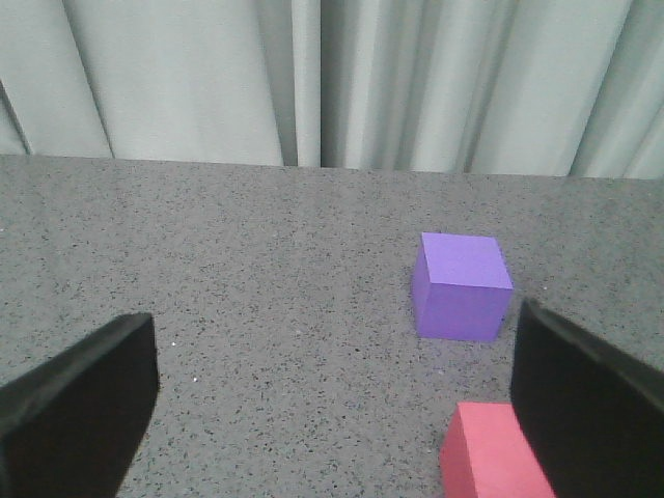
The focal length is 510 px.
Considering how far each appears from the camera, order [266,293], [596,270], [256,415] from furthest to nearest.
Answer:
1. [596,270]
2. [266,293]
3. [256,415]

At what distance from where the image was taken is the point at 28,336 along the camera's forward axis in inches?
15.07

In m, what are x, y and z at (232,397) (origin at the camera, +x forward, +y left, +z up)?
(0.352, 0.069, -0.118)

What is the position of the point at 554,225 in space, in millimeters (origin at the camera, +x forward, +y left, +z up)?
(539, -234, 0)

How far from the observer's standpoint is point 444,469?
309 mm

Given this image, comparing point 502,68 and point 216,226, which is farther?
point 502,68

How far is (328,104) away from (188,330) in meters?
0.322

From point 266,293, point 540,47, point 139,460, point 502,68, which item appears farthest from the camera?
point 502,68

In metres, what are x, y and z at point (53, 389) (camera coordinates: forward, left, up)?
(0.067, 0.036, -0.021)

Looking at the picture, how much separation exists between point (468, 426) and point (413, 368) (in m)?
0.101

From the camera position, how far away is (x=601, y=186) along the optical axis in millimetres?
609

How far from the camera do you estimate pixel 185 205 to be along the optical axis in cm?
52.7

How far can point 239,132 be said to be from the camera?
1.893 ft

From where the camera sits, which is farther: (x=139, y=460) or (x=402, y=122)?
(x=402, y=122)

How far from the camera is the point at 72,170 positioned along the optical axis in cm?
56.4

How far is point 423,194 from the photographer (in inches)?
22.49

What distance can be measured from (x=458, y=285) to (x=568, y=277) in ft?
0.542

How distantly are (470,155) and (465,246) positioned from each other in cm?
27.7

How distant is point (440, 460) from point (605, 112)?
0.461 m

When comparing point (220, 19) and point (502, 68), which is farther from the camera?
point (502, 68)

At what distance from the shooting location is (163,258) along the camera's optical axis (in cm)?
46.1

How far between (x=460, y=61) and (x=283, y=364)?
1.210 feet

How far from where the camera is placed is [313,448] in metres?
0.326
